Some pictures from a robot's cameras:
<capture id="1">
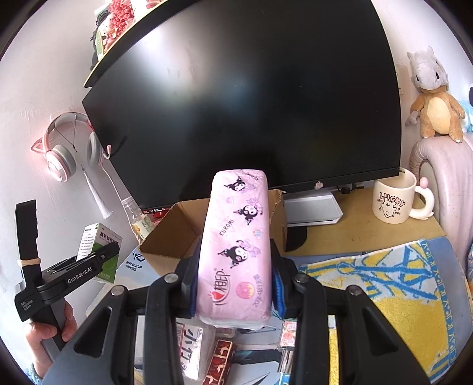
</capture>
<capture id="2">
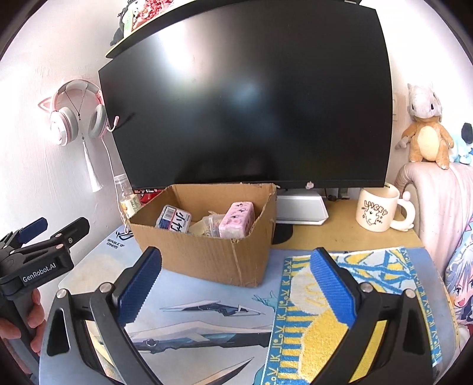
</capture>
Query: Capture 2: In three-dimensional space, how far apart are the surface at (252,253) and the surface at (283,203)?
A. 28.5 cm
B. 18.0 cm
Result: B
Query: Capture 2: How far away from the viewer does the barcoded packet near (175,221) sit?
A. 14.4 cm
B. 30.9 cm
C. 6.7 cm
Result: B
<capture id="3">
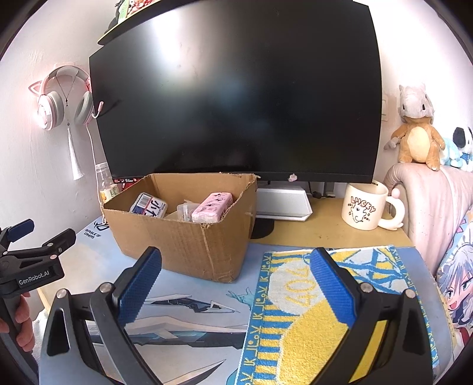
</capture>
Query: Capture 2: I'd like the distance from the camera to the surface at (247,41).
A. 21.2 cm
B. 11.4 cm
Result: A
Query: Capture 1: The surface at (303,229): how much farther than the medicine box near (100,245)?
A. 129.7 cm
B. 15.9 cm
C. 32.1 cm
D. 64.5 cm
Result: B
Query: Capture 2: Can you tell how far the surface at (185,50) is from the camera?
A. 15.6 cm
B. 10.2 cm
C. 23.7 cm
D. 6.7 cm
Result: C
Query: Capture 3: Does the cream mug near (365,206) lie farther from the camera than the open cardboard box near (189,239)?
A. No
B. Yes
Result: B
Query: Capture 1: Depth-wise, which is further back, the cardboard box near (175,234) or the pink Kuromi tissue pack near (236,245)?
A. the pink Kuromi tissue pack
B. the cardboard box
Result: B
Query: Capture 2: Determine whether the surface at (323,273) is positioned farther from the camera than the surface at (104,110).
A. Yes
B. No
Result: B
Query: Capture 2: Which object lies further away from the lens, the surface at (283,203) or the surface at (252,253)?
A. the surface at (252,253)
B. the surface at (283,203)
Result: B
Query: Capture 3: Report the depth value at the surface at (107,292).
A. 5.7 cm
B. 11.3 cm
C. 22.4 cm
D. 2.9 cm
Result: A
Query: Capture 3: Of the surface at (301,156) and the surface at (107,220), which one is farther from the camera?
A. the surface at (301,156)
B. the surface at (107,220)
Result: A
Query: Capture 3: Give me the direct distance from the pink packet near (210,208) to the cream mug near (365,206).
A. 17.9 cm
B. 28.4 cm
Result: B
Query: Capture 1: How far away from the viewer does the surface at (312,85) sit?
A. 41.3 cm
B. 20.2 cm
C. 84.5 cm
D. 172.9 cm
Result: B
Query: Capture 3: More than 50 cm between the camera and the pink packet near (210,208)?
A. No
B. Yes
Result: A
